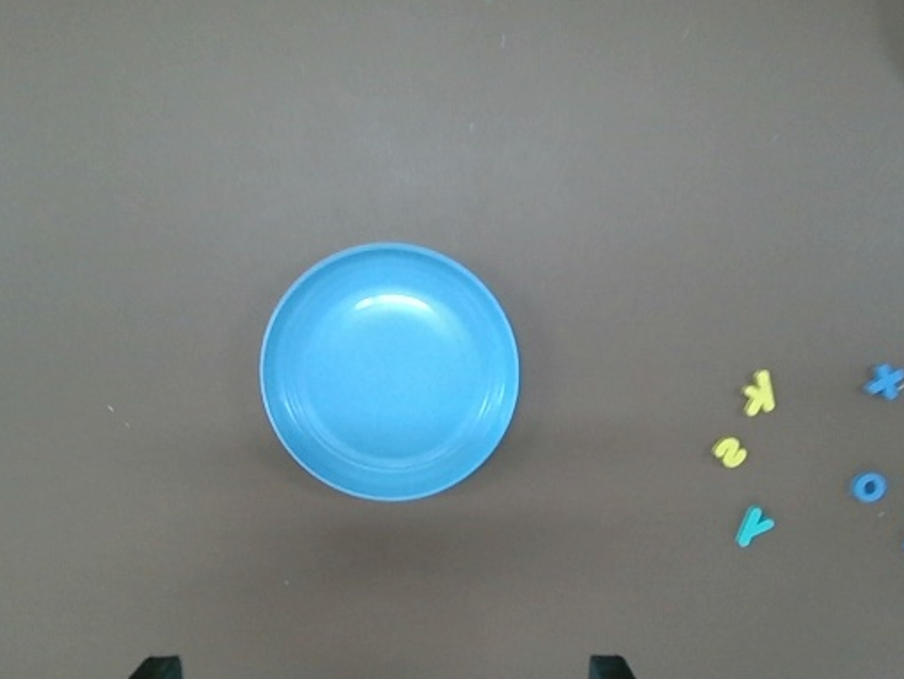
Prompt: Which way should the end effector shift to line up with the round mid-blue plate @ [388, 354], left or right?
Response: left

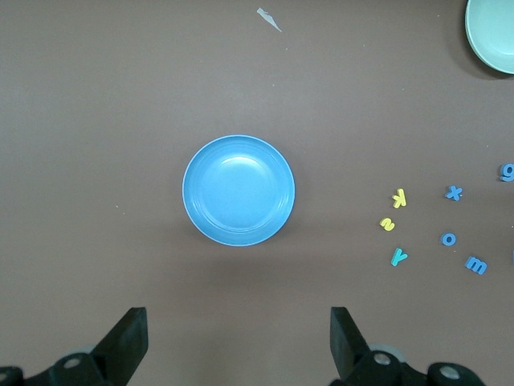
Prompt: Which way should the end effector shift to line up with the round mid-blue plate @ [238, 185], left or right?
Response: left

